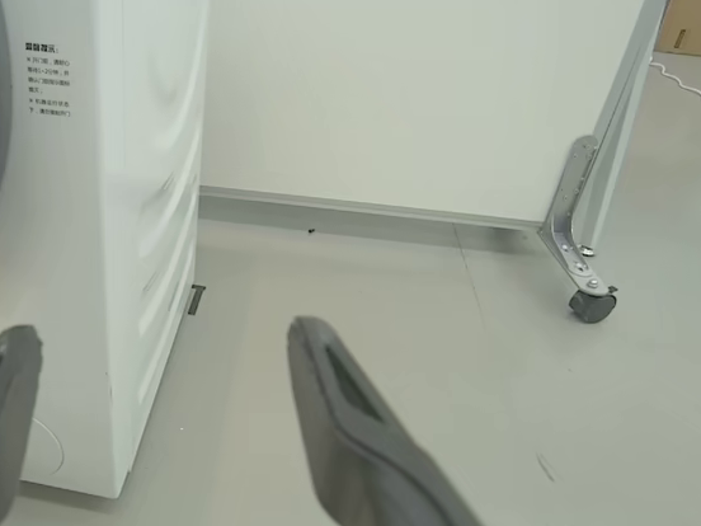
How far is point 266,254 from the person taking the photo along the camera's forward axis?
1.107m

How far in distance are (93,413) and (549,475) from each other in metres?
0.529

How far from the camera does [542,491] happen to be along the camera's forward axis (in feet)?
2.563

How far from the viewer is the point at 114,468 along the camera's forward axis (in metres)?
0.572

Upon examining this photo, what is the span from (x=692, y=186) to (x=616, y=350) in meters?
0.760

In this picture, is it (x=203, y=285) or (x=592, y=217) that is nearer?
(x=203, y=285)

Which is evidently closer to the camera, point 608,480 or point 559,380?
point 608,480

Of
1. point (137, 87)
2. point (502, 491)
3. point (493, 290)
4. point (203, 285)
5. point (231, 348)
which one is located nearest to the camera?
point (137, 87)

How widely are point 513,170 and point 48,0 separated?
0.910 metres

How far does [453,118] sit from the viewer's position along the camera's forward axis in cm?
109.1

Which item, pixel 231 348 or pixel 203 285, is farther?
pixel 203 285

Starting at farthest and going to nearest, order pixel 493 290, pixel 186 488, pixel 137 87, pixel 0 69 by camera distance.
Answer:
pixel 493 290 → pixel 186 488 → pixel 137 87 → pixel 0 69

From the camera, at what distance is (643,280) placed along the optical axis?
4.036 feet

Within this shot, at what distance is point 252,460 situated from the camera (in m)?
0.717

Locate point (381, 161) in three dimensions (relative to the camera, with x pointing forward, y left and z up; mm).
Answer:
(1118, -47, 169)

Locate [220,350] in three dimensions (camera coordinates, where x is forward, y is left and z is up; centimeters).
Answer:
(86.6, 17.6, -12.1)

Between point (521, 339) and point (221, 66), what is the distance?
61.3 centimetres

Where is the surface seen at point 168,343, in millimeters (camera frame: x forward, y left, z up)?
(798, 232, -106)

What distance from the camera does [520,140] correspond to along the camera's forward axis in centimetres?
112.2

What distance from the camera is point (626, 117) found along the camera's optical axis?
3.825ft

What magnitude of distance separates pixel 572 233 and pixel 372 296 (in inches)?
15.34

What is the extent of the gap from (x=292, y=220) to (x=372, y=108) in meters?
0.268

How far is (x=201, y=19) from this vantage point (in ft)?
2.260
